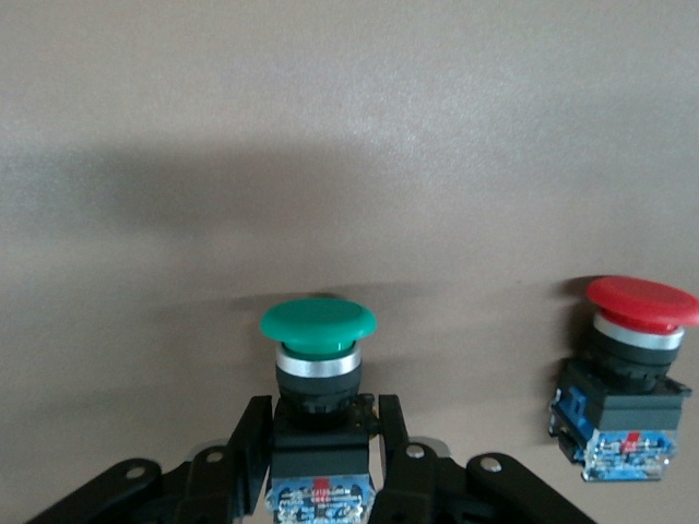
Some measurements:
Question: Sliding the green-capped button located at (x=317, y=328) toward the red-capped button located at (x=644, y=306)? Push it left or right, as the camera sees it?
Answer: Right.

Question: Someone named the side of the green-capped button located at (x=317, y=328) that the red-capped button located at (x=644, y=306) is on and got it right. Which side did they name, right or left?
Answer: Right.

